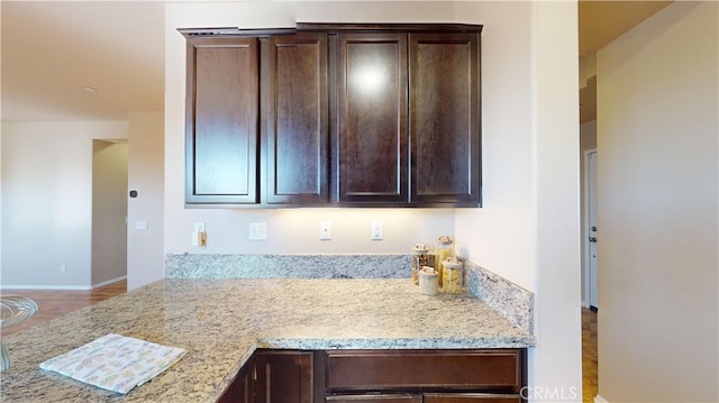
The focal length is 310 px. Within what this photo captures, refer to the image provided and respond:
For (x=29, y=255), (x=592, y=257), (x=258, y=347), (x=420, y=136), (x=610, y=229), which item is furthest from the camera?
(x=29, y=255)

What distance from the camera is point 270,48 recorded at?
1641 millimetres

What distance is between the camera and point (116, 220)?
5473 millimetres

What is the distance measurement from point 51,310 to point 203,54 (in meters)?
4.65

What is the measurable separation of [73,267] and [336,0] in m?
5.77

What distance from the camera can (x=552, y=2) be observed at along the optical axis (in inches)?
44.9

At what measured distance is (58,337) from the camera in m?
1.11

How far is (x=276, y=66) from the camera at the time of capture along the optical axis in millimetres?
1641

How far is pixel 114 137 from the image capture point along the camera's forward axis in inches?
196

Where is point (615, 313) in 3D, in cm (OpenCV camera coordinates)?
(169, 74, 205)

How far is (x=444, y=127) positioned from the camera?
5.24 ft

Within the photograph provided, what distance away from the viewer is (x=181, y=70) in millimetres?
1941

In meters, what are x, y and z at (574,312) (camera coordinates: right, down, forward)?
(0.79, 0.41, 1.14)

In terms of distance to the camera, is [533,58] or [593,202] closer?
[533,58]

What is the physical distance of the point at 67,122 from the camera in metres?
4.91

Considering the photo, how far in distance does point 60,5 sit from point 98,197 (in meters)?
3.99

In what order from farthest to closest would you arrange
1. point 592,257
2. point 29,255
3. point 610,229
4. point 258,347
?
point 29,255 → point 592,257 → point 610,229 → point 258,347

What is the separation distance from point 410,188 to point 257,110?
0.90m

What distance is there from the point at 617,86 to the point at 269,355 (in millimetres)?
2556

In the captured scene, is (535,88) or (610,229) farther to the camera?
(610,229)

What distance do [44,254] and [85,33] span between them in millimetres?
4453

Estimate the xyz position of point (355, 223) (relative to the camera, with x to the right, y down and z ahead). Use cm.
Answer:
(-2, 14, 196)

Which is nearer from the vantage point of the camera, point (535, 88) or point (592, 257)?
point (535, 88)
